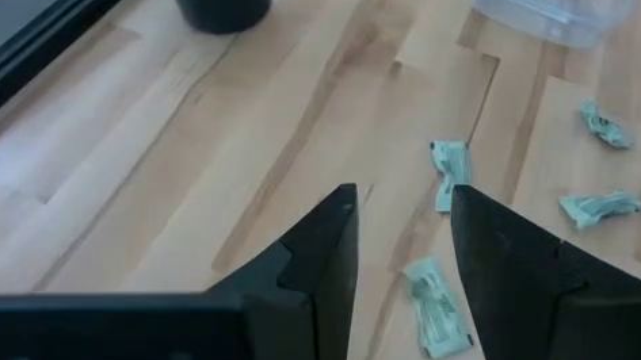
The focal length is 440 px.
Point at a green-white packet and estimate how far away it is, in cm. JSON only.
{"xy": [446, 339], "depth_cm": 26.7}
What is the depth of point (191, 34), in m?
0.40
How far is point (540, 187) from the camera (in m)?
0.33
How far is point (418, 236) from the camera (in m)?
0.31
